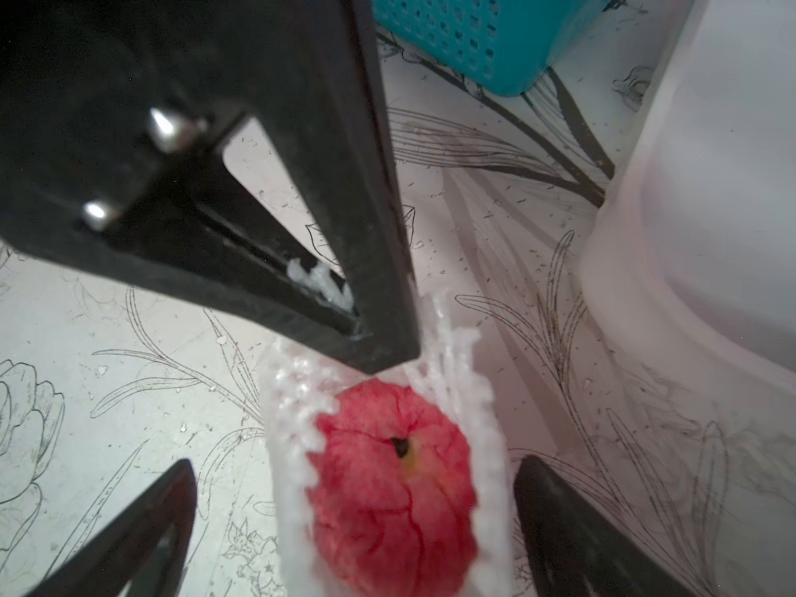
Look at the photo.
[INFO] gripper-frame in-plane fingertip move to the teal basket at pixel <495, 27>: Right: 7.0 cm, up: 11.7 cm.
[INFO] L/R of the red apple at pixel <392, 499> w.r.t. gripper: Right.
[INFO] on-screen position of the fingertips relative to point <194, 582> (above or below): Above.
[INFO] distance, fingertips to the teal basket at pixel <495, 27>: 20.4 cm.
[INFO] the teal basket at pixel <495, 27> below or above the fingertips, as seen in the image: Above.
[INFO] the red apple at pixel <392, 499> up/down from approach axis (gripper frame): Down: 0.9 cm.
